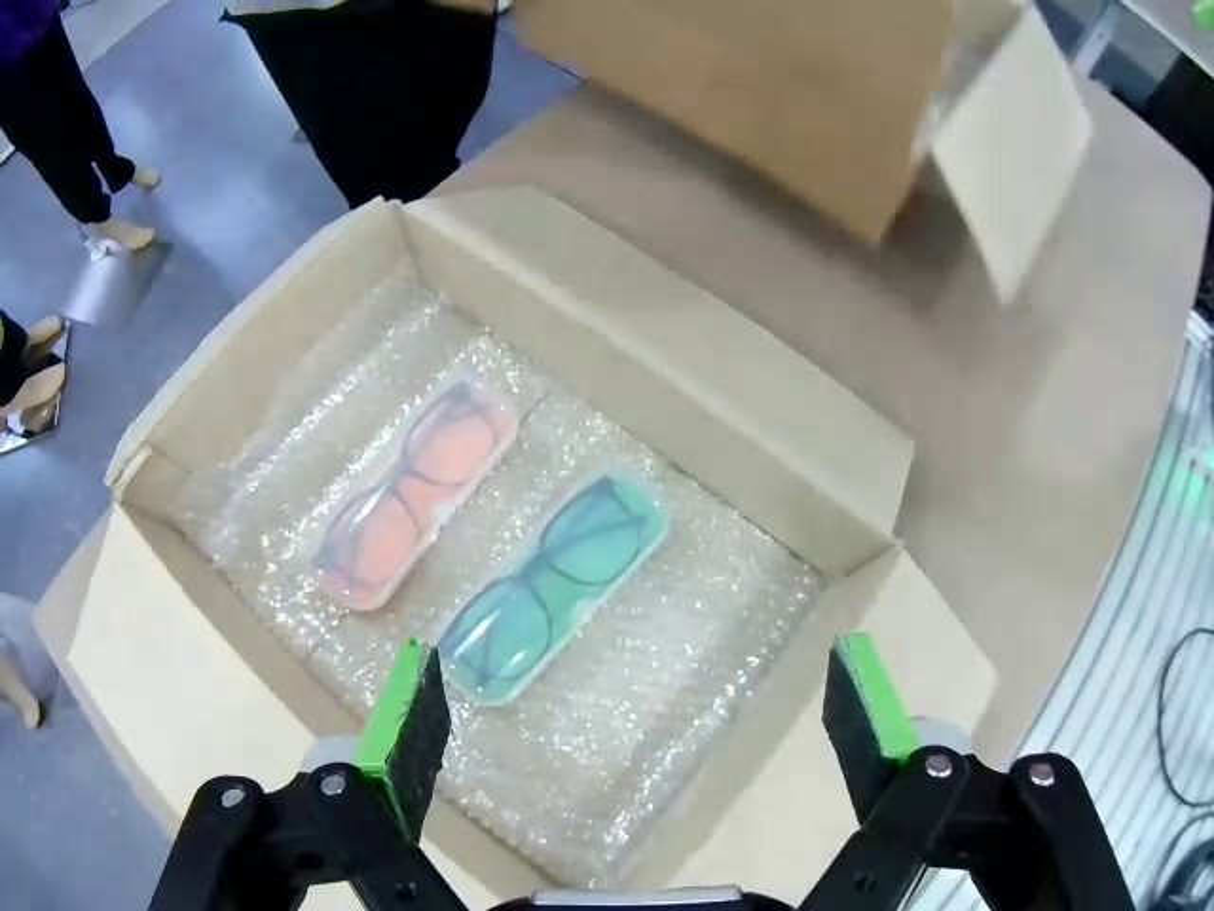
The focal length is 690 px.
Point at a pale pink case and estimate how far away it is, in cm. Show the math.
Location: (416, 490)
Opposite edges: (331, 594), (491, 393)
Size in the image = √((491 - 331)² + (594 - 393)²) = 257 px
Actual size ≈ 16.8 cm
Distance from the camera = focal length × actual size / size in the image = 690 × 16.8 / 257 = 45.1 cm
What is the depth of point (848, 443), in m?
0.363
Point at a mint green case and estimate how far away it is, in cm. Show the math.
Location: (551, 583)
Opposite edges: (458, 686), (643, 487)
Size in the image = √((643 - 458)² + (686 - 487)²) = 272 px
Actual size ≈ 15.7 cm
Distance from the camera = focal length × actual size / size in the image = 690 × 15.7 / 272 = 39.8 cm
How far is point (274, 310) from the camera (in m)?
0.383
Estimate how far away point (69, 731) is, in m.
1.163
